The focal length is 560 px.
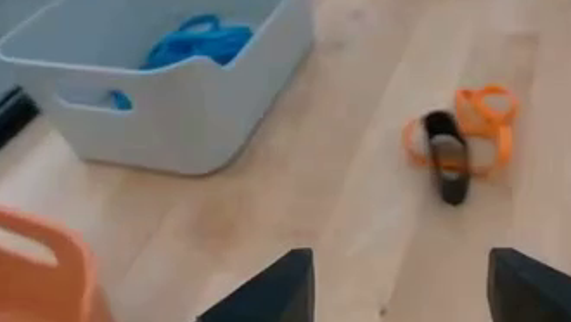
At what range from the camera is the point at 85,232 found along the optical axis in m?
0.337

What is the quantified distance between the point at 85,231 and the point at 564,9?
0.373m

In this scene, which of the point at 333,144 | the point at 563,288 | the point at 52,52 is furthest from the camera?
the point at 52,52

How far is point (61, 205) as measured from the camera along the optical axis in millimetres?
360

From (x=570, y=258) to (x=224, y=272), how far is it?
0.171 metres

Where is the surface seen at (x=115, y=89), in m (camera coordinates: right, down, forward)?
(-0.090, -0.038, 0.315)

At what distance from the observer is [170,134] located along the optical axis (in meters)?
0.329

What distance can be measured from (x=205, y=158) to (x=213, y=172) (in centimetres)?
1.5

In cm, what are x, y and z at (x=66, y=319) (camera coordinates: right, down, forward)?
(-10.2, 7.5, 27.2)

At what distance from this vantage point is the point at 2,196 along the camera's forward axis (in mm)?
378

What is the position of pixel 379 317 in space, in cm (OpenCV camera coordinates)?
(4.4, 7.2, 25.2)

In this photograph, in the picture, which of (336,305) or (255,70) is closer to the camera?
(336,305)

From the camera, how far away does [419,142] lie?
13.18 inches

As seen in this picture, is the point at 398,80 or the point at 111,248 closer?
the point at 111,248

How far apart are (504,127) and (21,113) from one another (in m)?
0.341

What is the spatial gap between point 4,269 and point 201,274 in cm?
8.9

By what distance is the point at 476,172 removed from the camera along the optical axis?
11.97 inches

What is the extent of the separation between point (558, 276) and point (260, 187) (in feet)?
0.834

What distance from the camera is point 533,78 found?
35.9 centimetres

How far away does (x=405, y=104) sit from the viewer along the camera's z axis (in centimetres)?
36.6

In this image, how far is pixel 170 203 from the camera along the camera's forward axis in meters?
0.341

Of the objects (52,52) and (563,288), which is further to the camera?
(52,52)

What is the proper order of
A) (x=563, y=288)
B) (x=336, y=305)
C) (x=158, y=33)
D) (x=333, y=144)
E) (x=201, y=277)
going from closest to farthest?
1. (x=563, y=288)
2. (x=336, y=305)
3. (x=201, y=277)
4. (x=333, y=144)
5. (x=158, y=33)
